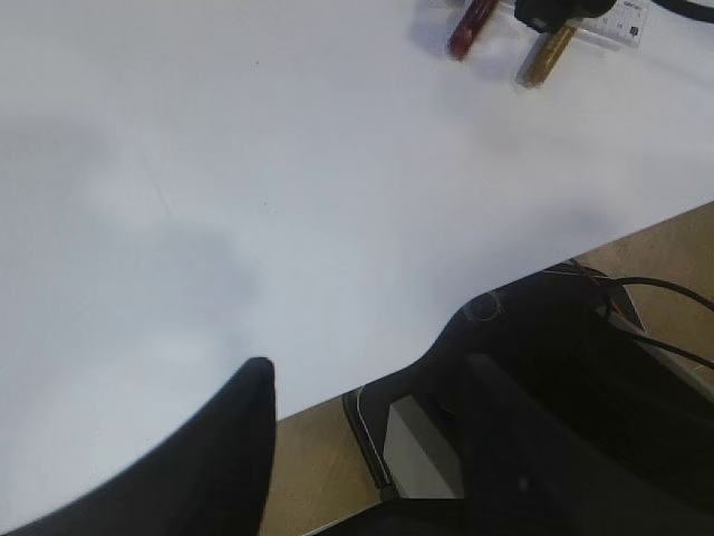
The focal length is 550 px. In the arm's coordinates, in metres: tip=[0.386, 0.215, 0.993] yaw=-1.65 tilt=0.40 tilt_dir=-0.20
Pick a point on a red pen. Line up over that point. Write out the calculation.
Red pen: at (471, 24)
Spot straight below the gripper: (343, 311)
Offset right in the image ≈ 0.079 m
Offset up in the image ≈ 0.184 m
Image right, in the arm's axes = (cos(yaw), sin(yaw)) = (cos(-1.65), sin(-1.65)) = (-0.079, -0.997)
Image up, in the arm's axes = (-sin(yaw), cos(yaw)) = (0.997, -0.079)
Move = offset right · image right + offset up · image up = 0.079 · (-0.079, -0.997) + 0.184 · (0.997, -0.079) = (0.177, -0.093) m
Target = tip + move = (0.386, 0.215) + (0.177, -0.093) = (0.563, 0.122) m
Length of the move = √(0.177² + (-0.093)²) = 0.200 m
Lined up before the move (within 0.02 m)? 0.200 ≥ 0.02, so no
